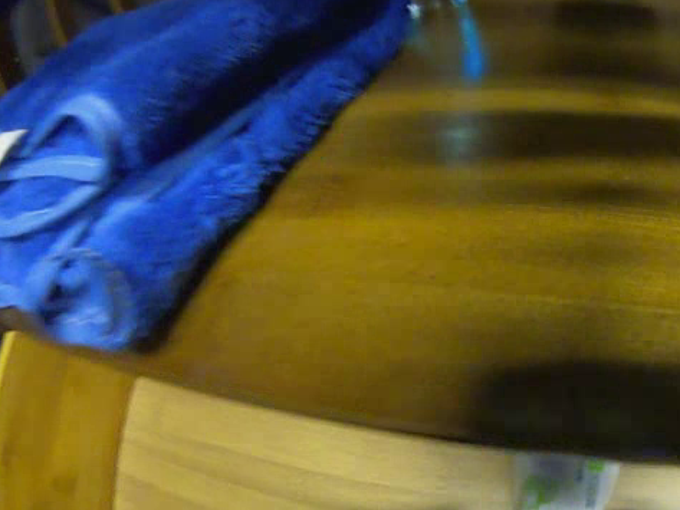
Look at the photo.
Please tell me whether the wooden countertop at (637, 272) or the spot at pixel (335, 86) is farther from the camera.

the spot at pixel (335, 86)

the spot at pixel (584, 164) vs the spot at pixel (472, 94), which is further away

the spot at pixel (472, 94)

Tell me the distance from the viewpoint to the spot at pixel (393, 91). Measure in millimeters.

156 millimetres

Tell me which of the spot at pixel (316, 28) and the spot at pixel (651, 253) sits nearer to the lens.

the spot at pixel (651, 253)

